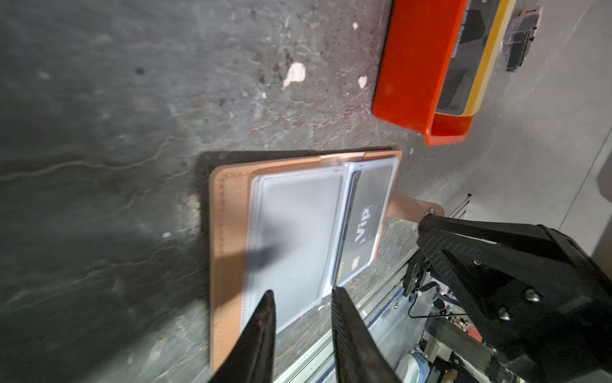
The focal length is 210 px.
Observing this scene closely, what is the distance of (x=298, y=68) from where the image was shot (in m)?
0.09

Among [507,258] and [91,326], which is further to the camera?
[507,258]

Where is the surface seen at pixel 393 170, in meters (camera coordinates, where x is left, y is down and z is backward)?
(-0.071, -0.008, -0.173)

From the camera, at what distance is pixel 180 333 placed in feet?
0.31

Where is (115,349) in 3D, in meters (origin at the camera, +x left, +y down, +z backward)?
(0.068, 0.056, -0.077)

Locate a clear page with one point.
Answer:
[298,225]

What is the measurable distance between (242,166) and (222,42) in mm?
40

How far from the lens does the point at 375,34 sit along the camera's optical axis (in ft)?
0.40

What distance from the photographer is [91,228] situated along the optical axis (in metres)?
0.06

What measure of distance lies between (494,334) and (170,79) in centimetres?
22.4

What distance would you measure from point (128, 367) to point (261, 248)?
0.207 ft

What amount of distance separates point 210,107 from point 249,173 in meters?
0.03

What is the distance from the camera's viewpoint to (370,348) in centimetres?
6.4

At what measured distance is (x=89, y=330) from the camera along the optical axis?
0.07 metres

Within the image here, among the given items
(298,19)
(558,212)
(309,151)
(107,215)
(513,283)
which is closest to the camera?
(107,215)

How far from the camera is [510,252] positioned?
0.440 ft

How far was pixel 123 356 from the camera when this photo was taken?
0.260ft

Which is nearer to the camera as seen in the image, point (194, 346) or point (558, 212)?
point (194, 346)
